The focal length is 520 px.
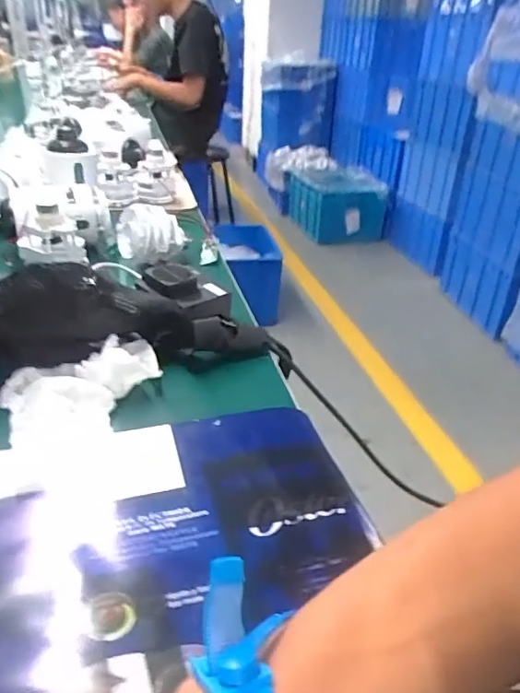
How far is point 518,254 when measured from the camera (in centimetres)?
207.5

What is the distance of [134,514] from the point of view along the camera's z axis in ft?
1.01

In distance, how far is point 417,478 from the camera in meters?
1.53

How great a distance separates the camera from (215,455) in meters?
0.35

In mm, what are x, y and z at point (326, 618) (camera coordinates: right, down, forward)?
(28, 115, 219)

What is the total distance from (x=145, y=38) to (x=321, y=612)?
8.657ft

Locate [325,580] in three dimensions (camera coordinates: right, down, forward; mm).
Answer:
(35, 127, 283)

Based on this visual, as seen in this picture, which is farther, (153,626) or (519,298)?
(519,298)

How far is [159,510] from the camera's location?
12.31 inches

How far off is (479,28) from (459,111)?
36.5cm

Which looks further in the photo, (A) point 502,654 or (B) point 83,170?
(B) point 83,170

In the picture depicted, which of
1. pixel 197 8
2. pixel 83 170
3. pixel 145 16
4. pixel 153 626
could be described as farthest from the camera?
pixel 145 16

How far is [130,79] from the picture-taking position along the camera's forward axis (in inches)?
70.44

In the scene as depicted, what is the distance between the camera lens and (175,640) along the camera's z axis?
9.69 inches

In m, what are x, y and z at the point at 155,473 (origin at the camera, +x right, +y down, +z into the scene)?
(-0.068, 0.083, 0.339)

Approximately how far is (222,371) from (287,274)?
1.82 m

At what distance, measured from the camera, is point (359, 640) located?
0.21m

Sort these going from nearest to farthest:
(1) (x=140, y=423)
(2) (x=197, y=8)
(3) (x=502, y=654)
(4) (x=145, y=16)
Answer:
(3) (x=502, y=654) < (1) (x=140, y=423) < (2) (x=197, y=8) < (4) (x=145, y=16)

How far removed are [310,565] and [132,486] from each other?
0.397 feet

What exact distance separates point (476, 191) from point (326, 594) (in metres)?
2.48

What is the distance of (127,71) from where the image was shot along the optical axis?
1784 millimetres

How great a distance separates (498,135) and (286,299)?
3.513 ft
